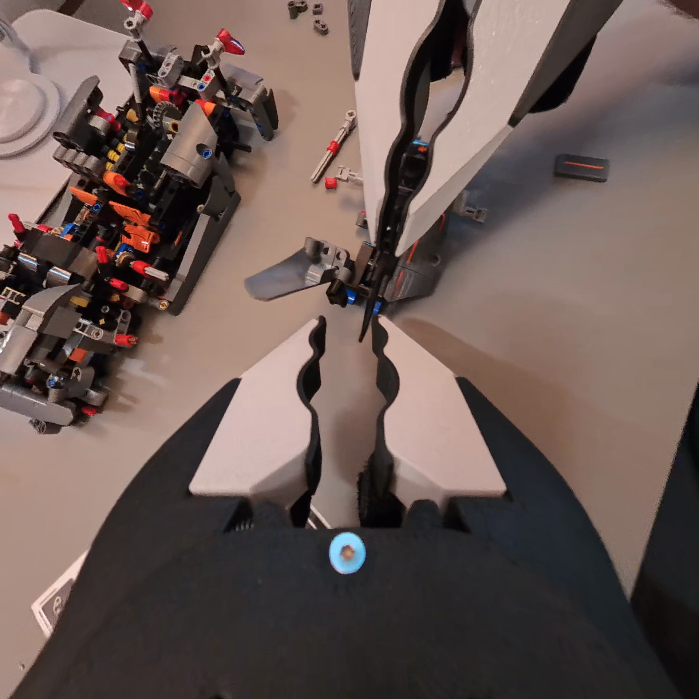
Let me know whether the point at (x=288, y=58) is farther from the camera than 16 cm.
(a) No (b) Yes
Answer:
(b)
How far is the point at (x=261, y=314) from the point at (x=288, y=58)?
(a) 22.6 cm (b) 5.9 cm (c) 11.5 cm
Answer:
(a)
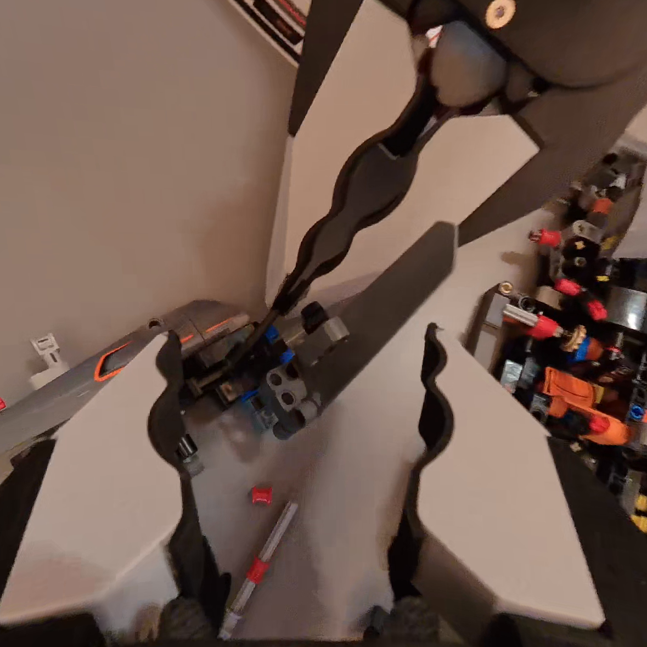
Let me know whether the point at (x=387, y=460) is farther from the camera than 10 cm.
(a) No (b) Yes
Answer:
(b)
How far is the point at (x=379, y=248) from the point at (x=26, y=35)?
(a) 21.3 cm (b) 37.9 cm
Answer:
(a)
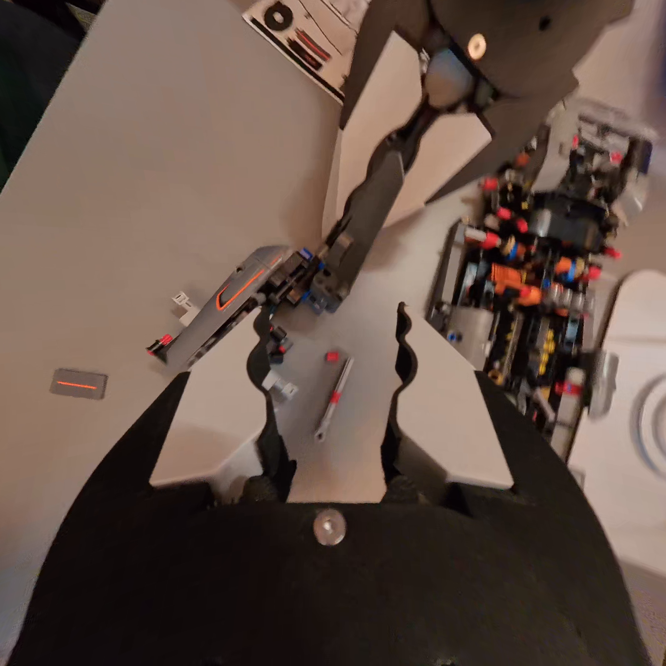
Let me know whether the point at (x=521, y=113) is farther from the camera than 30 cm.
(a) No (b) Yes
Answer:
(a)
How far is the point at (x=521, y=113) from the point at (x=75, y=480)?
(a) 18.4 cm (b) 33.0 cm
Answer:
(b)
